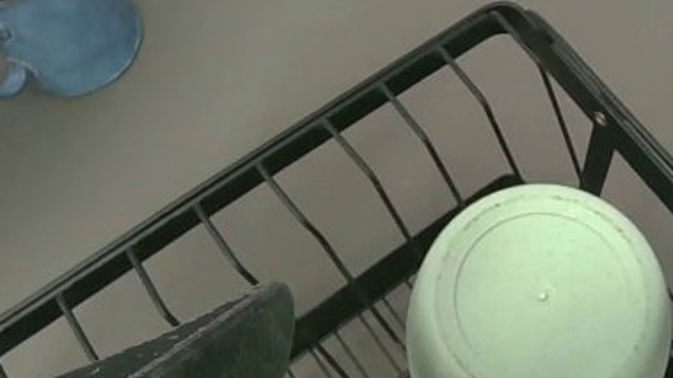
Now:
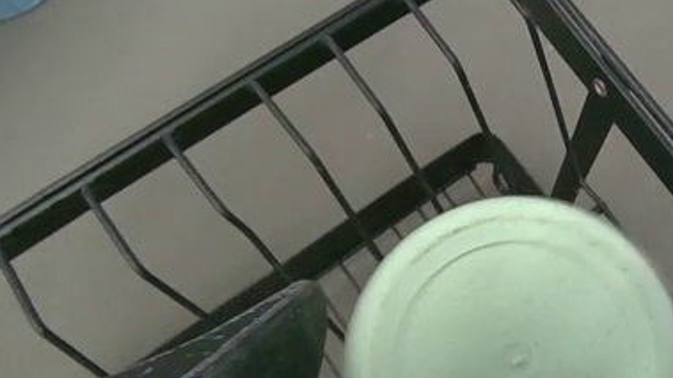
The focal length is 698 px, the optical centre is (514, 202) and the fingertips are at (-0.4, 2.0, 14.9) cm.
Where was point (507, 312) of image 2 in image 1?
[533, 262]
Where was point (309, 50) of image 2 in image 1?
[369, 94]
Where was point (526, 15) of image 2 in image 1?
[539, 62]
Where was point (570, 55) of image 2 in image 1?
[576, 94]
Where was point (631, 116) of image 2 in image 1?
[627, 142]
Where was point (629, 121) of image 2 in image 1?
[627, 146]
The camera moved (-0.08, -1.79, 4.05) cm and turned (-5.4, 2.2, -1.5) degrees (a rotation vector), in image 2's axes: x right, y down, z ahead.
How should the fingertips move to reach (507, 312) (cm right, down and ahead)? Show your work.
In image 1: (533, 262)
Lens distortion: small
With the camera's turn undone = (533, 262) rotated by (5.4, -2.2, 1.5) degrees = (505, 196)
Shift in y = 196 - 312 = -116 px
Pixels from centre = 196 - 202 = -6 px
Depth = (focal length × move down - pixels from centre × move ahead) / shift = (698 × (-1.79) - (-6) × 4.05) / (-116) = (-1249.42 - (-24.3)) / (-116) = -1225.12 / (-116) = 10.6 cm
Right of the camera = (x - centre x) × depth / focal length = (507 - 514) × 10.6 / 698 = -0.1 cm
Down from the camera = (y - centre y) × depth / focal length = (312 - 202) × 10.6 / 698 = 1.7 cm
From the fingertips = (right, down, depth) - fingertips = (-0.1, 1.7, 10.6) - (-0.4, 2.0, 14.9) = (0.3, -0.3, -4.3) cm
Would the fingertips close on that exact spot? no
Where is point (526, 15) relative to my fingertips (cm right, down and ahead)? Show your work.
In image 1: (539, 62)
Lens distortion: small
With the camera's turn undone = (539, 62) rotated by (5.4, -2.2, 1.5) degrees = (517, -7)
Shift in y = -7 - 15 = -22 px
Pixels from centre = -7 - 202 = -209 px
Depth = (focal length × move down - pixels from centre × move ahead) / shift = (698 × (-1.79) - (-209) × 4.05) / (-22) = (-1249.42 - (-846.45)) / (-22) = -402.97 / (-22) = 18.3 cm
Right of the camera = (x - centre x) × depth / focal length = (526 - 514) × 18.3 / 698 = 0.3 cm
Down from the camera = (y - centre y) × depth / focal length = (15 - 202) × 18.3 / 698 = -4.9 cm
From the fingertips = (right, down, depth) - fingertips = (0.3, -4.9, 18.3) - (-0.4, 2.0, 14.9) = (0.7, -6.9, 3.4) cm
Would the fingertips close on that exact spot? no
